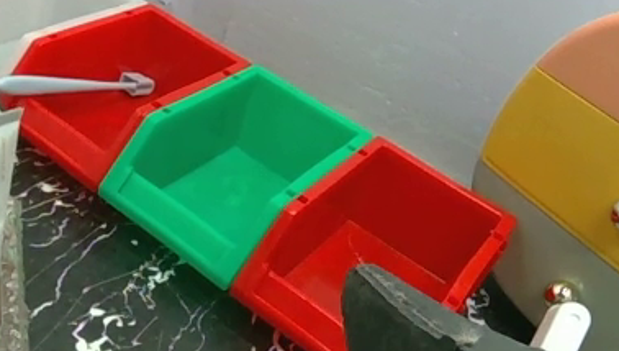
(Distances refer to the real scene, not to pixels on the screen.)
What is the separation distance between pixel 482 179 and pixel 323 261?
0.13m

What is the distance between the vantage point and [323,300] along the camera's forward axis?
51.8 cm

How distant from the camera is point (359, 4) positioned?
2.282 ft

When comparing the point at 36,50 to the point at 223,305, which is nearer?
the point at 223,305

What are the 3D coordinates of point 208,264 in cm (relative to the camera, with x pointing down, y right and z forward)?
(5.9, -6.7, 46.6)

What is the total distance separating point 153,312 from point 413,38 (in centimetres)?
37.5

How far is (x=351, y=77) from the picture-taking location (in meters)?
0.73

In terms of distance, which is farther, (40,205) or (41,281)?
(40,205)

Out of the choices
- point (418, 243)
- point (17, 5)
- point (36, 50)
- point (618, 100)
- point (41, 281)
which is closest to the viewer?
point (41, 281)

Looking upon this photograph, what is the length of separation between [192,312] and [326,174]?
13.3 cm

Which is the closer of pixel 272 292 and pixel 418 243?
pixel 272 292

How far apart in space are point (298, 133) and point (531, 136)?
6.89 inches

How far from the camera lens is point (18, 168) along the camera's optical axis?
52.6 cm

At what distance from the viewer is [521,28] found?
0.66m

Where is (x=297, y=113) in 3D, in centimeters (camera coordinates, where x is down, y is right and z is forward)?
(-5.0, -1.2, 58.9)

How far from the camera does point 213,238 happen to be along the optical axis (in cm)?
47.0

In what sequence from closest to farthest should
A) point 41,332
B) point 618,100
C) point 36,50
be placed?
point 41,332 < point 618,100 < point 36,50

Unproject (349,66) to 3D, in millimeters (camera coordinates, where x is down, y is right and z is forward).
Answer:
(-107, 36, 723)

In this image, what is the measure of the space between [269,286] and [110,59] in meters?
0.27

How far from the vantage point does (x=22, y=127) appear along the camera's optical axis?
0.52m

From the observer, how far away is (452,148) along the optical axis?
2.366 feet

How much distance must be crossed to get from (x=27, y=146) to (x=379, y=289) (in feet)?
1.59

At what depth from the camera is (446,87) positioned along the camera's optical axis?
27.55 inches
